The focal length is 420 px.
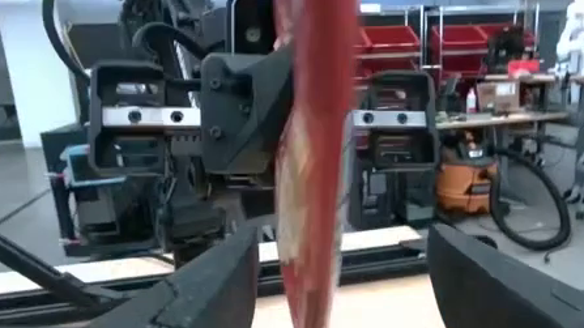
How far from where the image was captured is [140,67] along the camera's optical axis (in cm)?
21.2

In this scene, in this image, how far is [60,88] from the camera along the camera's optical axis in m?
4.70

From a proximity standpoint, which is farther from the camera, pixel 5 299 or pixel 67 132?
pixel 67 132

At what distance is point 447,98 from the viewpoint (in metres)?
3.44

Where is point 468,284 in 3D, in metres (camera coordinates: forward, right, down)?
(0.083, 0.035, 0.024)

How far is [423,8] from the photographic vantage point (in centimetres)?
439.0

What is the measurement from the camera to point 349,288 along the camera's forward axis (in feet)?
1.94

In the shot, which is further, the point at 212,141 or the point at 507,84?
the point at 507,84

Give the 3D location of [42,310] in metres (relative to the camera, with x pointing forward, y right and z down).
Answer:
(0.549, -0.325, 0.191)

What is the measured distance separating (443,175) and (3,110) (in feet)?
14.97

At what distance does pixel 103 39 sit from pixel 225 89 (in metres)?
4.75

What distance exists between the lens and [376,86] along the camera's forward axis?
0.24 m

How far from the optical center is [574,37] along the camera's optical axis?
2.95m

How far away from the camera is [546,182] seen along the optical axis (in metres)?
2.90

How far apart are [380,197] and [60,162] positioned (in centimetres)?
201.8

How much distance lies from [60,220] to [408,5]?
3.87 m

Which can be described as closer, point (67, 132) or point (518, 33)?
point (67, 132)
